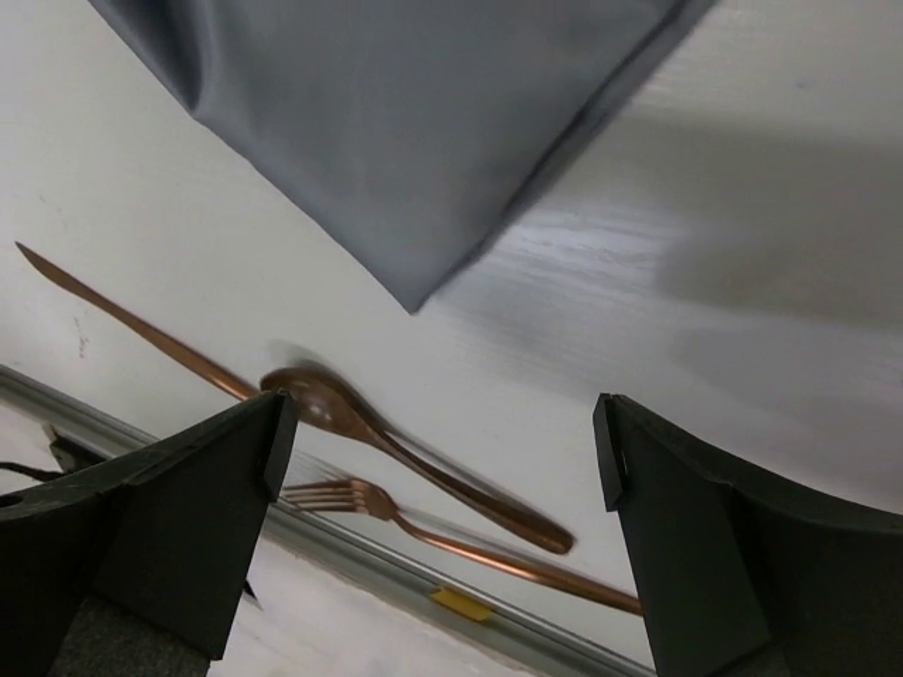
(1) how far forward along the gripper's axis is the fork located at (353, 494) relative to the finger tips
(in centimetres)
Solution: 4.6 cm or so.
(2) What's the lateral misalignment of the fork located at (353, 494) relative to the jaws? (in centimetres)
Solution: Close to 5.5 cm left.
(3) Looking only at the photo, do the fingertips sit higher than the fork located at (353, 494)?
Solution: Yes.
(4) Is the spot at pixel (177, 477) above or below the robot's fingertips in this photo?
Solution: The spot at pixel (177, 477) appears below the robot's fingertips in the photo.
